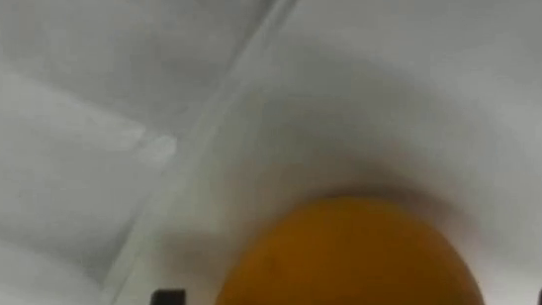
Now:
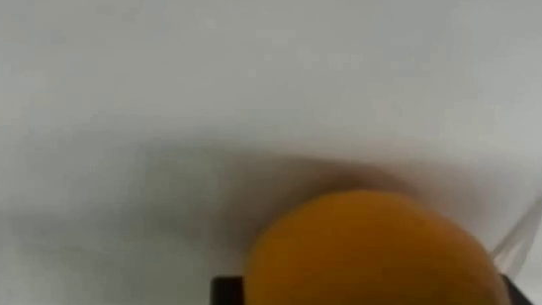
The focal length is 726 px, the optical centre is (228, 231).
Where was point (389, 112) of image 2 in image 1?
[507, 280]
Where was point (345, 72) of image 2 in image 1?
[489, 243]
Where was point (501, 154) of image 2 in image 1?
out of view
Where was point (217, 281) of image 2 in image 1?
on the gripper
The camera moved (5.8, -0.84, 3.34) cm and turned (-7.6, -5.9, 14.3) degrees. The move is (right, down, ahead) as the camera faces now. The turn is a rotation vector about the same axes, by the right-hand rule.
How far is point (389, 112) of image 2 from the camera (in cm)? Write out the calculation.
In image 1: (507, 280)
Lens distortion: small
Corrected for the turn = (507, 280) rotated by (7.6, 5.9, -14.3) degrees = (590, 101)
Shift in x = 590 - 389 = 201 px
Pixels from centre = 590 - 228 = 362 px
Depth = (focal length · move right - pixels from centre · move ahead) / shift = (726 · 5.8 - 362 · 3.34) / 201 = (4210.8 - 1209.08) / 201 = 3001.72 / 201 = 14.9 cm
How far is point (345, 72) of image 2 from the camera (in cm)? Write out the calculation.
In image 1: (489, 243)
Lens distortion: small
Corrected for the turn = (489, 243) rotated by (7.6, 5.9, -14.3) degrees = (563, 67)
Shift in x = 563 - 345 = 218 px
Pixels from centre = 563 - 228 = 335 px
Depth = (focal length · move right - pixels from centre · move ahead) / shift = (726 · 5.8 - 335 · 3.34) / 218 = (4210.8 - 1118.9) / 218 = 3091.9 / 218 = 14.2 cm
